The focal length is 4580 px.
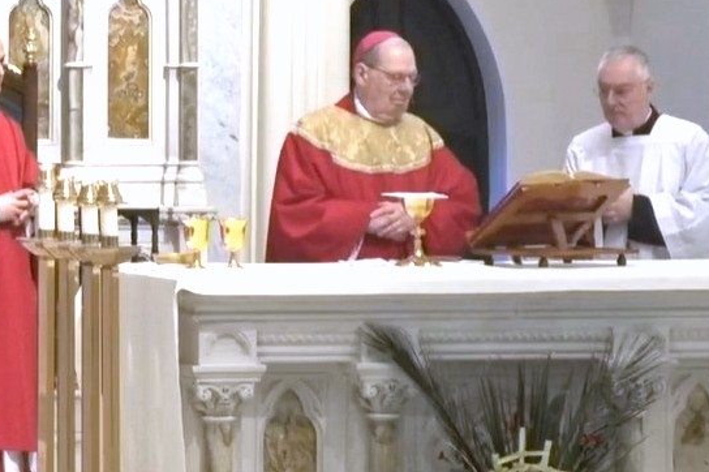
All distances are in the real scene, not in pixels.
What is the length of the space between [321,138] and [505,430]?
3569 mm

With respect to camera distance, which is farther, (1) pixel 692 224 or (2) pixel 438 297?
(1) pixel 692 224

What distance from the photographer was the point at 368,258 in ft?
53.5

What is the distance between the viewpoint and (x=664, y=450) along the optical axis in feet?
46.0

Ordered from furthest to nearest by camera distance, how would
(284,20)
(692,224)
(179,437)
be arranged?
1. (284,20)
2. (692,224)
3. (179,437)

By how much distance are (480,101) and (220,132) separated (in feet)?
12.5

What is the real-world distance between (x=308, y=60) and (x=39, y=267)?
639 centimetres

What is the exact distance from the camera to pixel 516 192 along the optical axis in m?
14.2

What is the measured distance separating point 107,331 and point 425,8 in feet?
48.7

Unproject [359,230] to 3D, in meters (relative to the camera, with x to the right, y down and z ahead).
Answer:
(0.02, -0.02, 16.24)

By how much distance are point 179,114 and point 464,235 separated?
8849 millimetres

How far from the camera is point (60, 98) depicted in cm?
2571

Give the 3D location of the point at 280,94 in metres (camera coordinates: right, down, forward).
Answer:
(-0.36, -0.69, 22.37)

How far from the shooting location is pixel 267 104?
73.4ft

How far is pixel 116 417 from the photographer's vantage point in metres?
14.2

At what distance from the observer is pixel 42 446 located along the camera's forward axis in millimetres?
15640

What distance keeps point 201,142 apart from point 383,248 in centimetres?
908

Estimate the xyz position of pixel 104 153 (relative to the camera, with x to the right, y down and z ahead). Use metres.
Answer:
(-1.40, -0.46, 25.58)

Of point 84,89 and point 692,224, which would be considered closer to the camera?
point 692,224

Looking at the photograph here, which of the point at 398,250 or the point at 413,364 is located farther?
the point at 398,250

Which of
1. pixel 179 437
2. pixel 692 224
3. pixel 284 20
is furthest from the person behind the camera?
pixel 284 20

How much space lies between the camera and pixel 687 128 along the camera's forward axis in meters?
17.0

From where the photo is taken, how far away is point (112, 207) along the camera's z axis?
14470mm
